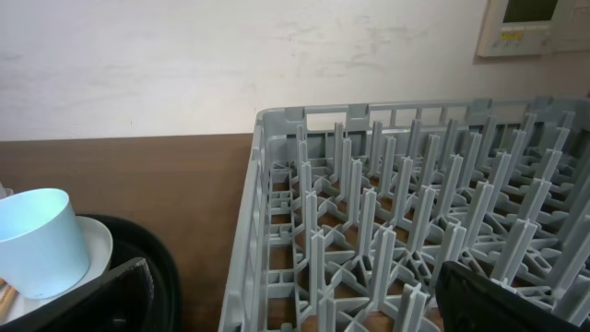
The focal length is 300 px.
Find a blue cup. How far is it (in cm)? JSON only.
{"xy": [43, 252], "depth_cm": 25.3}
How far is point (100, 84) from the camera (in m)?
0.590
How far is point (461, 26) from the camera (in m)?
0.530
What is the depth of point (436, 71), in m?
0.569
